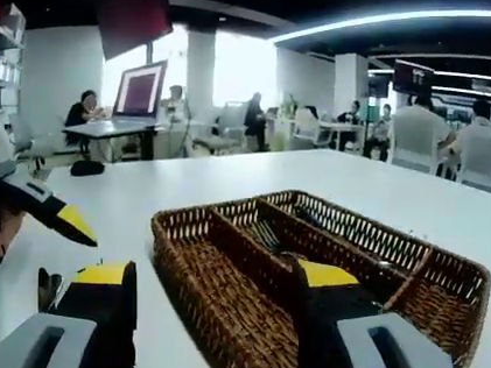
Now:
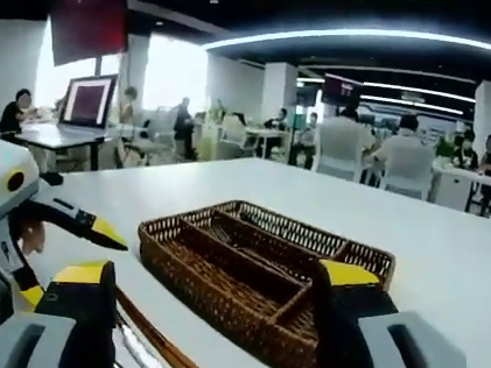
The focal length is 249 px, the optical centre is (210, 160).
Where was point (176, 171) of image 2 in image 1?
[230, 161]
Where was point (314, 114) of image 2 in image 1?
[387, 106]
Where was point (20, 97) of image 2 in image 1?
[85, 98]
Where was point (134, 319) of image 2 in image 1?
hidden
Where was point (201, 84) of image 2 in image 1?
[271, 79]
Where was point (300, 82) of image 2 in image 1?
[371, 73]
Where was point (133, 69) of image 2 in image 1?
[200, 66]
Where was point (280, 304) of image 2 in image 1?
hidden
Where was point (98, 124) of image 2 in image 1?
[149, 112]
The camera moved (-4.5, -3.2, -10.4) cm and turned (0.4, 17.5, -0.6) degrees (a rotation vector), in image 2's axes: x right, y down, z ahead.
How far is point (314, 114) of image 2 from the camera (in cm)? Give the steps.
Match in image 1: (387, 106)
Lens distortion: too large to triangulate
Depth ≈ 400.8 cm
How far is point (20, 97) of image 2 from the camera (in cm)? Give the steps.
Match in image 1: (85, 98)
Lens distortion: too large to triangulate
Depth ≈ 279.6 cm
